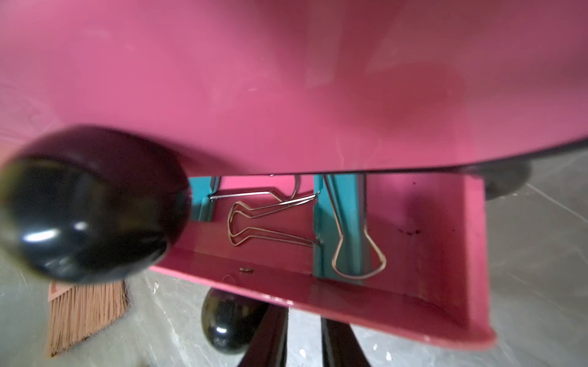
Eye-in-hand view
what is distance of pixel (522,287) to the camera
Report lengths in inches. About 5 inches.
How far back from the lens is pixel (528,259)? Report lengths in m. About 0.14 metres.
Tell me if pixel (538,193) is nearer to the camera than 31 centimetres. Yes.
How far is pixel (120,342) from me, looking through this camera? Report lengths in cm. About 23 centimetres.
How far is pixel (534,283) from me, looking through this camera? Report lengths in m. About 0.13 metres.
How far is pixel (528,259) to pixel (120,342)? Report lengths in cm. About 38 centimetres.
